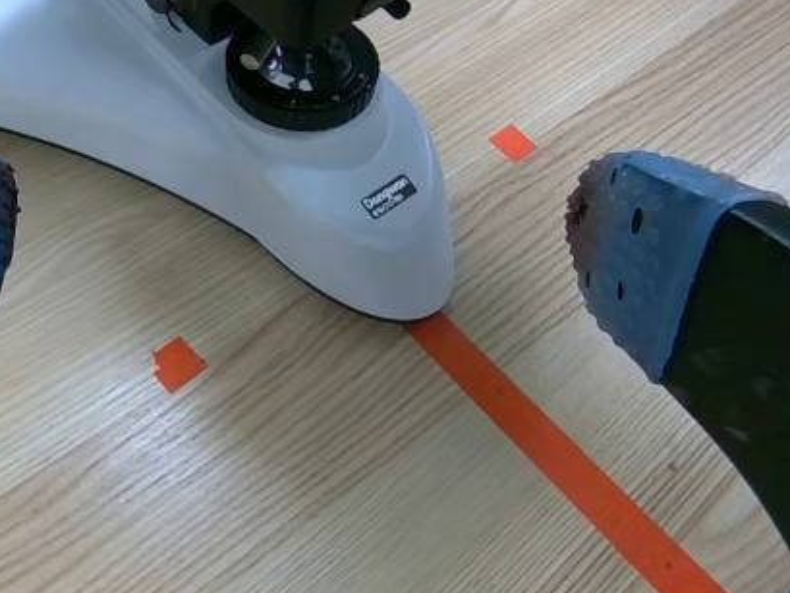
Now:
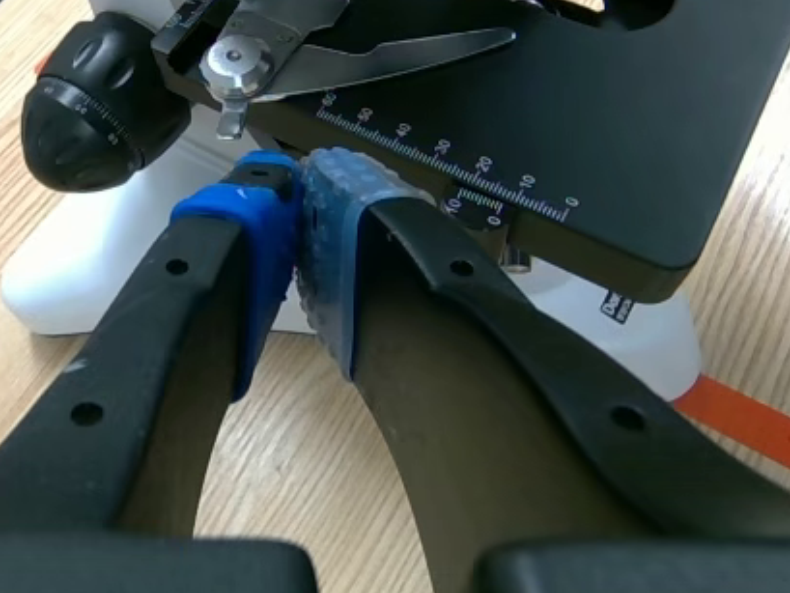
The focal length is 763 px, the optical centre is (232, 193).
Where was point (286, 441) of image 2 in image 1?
[77, 253]
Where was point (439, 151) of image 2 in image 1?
out of view
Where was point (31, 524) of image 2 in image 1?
on the gripper
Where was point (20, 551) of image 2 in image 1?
on the gripper
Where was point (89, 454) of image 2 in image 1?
on the gripper
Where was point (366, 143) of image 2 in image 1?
out of view
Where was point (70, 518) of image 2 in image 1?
on the gripper
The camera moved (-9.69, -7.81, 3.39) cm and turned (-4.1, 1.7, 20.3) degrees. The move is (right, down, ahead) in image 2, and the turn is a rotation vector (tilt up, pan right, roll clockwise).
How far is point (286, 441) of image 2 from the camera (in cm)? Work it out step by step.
Same point in image 1: (77, 253)
Lens distortion: small
Without the rotation = (77, 253) rotated by (4.1, -1.7, -20.3) degrees = (76, 254)
Shift in x = 76 - 286 = -210 px
Pixels from centre = 76 - 232 = -156 px
Depth = (focal length * move right - pixels from centre * move ahead) / shift = (763 * (-9.69) - (-156) * 3.39) / (-210) = (-7393.47 - (-528.84)) / (-210) = -6864.63 / (-210) = 32.7 cm
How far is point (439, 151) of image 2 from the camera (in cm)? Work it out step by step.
Same point in image 1: out of view, so can't triangulate
Depth ~ 17.1 cm
